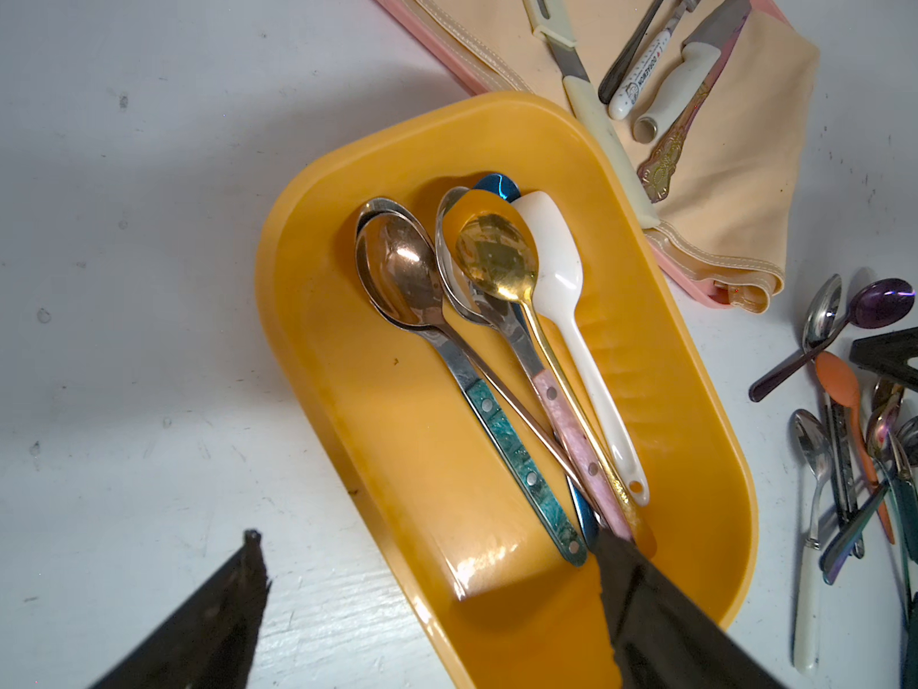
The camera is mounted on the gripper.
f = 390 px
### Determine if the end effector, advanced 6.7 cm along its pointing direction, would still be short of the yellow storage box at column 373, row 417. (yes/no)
yes

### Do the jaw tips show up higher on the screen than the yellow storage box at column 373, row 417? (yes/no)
No.

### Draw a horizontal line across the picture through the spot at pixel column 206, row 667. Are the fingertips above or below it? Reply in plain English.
In the picture, the fingertips are above the spot at pixel column 206, row 667.

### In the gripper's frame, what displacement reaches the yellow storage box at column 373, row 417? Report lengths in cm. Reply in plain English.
Measured from the fingertips in the tool frame, the yellow storage box at column 373, row 417 lies 2.8 cm left, 3.2 cm down and 9.2 cm forward.

